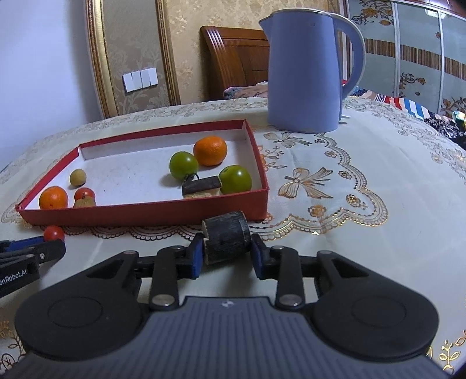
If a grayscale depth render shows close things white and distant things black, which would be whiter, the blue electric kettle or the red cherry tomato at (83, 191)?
the red cherry tomato
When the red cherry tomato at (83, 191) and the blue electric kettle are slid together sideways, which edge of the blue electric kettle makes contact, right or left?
left
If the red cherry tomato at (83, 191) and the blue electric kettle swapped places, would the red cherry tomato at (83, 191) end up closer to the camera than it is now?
no
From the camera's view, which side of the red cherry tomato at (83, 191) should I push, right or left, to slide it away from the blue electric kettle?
right
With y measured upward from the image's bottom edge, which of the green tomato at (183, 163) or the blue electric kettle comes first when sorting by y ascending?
the green tomato
